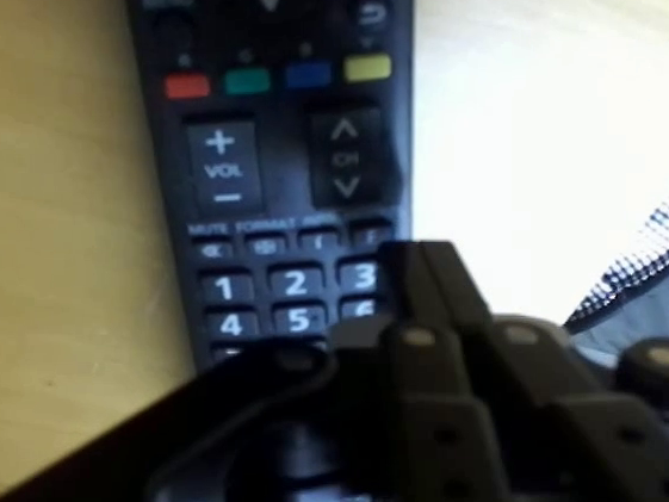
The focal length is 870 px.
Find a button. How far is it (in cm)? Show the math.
Pixel: (221, 140)
Edge pixels: (193, 171), (258, 164)
Size in the image = sqrt((258 - 193)^2 + (171 - 164)^2) = 65 px
Actual size ≈ 1.3 cm
Distance from the camera = focal length * actual size / size in the image = 870 * 1.3 / 65 = 17.4 cm
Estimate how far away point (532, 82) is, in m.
0.18
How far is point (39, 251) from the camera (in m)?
0.20
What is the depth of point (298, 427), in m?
0.12
